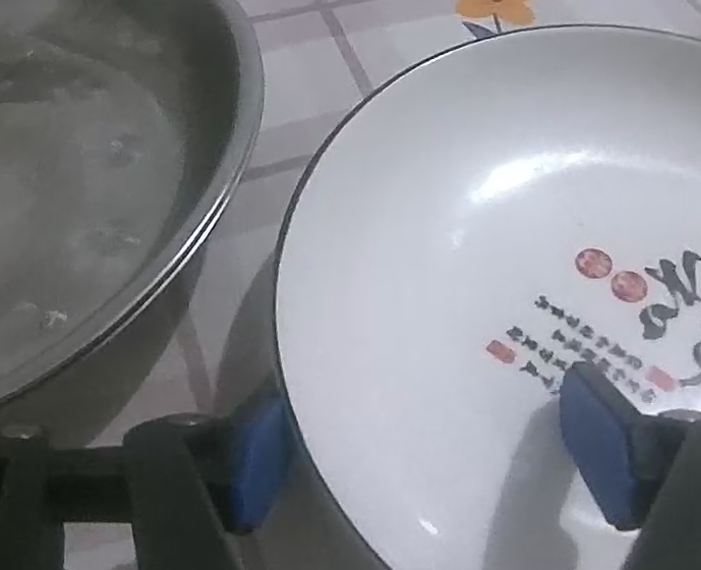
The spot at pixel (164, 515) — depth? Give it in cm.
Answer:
8.1 centimeters.
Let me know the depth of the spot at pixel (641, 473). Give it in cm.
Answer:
9.9 centimeters.
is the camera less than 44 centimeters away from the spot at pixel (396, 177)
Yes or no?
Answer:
Yes.
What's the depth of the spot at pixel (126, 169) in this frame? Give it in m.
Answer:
0.224 meters.
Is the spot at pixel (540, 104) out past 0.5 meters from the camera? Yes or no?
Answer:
No.
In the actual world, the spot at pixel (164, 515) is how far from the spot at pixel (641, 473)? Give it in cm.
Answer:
6.4 centimeters.
